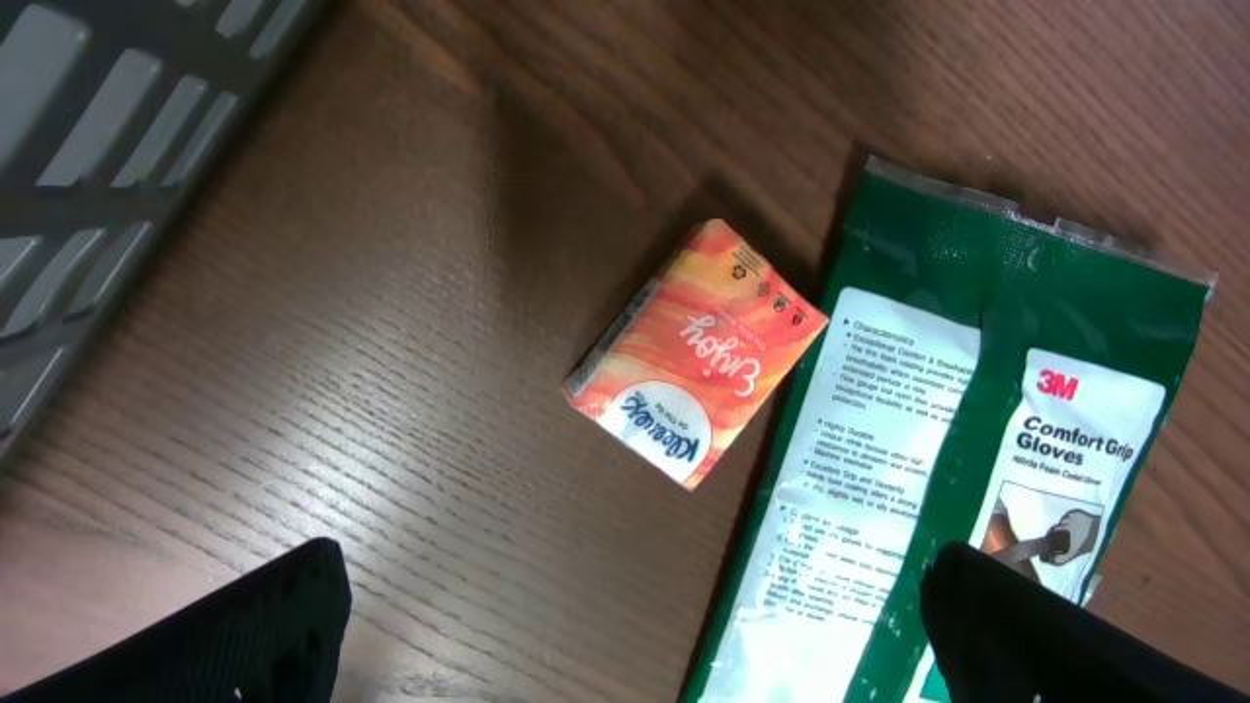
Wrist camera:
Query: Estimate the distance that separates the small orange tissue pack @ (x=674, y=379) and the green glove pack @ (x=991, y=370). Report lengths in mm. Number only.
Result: 112
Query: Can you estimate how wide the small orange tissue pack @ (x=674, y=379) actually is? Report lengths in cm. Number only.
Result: 7.4
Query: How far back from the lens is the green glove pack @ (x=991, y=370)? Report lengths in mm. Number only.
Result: 218
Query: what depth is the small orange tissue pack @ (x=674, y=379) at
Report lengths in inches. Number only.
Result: 7.9
